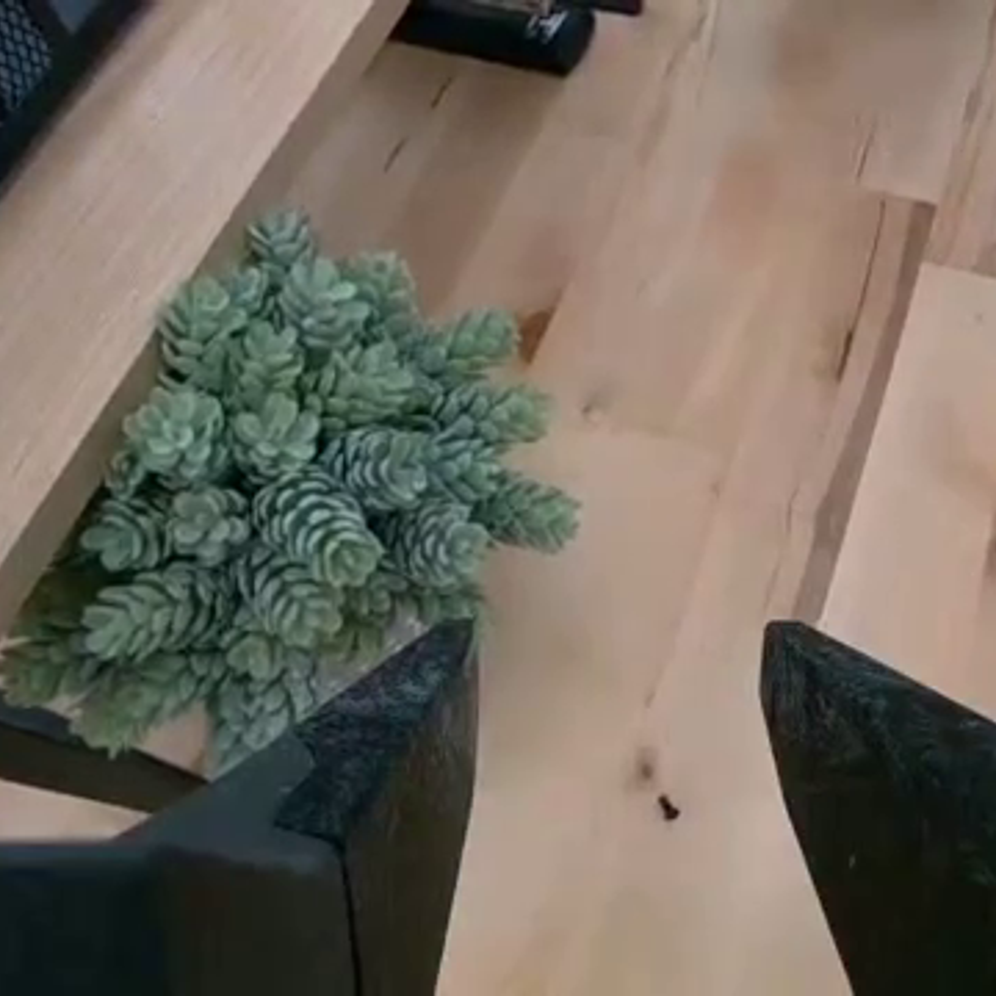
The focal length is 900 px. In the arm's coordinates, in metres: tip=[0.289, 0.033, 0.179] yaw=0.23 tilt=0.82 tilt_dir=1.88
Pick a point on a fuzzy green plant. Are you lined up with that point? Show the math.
Fuzzy green plant: at (308, 502)
Spot straight below the gripper: (632, 840)
Offset right in the image ≈ -0.066 m
Offset up in the image ≈ 0.056 m
Image right, in the arm's axes = (cos(yaw), sin(yaw)) = (cos(0.23), sin(0.23)) = (0.974, 0.228)
Image up, in the arm's axes = (-sin(yaw), cos(yaw)) = (-0.228, 0.974)
Move = offset right × image right + offset up × image up = -0.066 × (0.974, 0.228) + 0.056 × (-0.228, 0.974) = (-0.077, 0.039) m
Goal = tip + move = (0.289, 0.033) + (-0.077, 0.039) = (0.212, 0.072) m
Length of the move = √((-0.077)² + 0.039²) = 0.086 m
Lined up (within 0.02 m)? 0.086 ≥ 0.02, so no
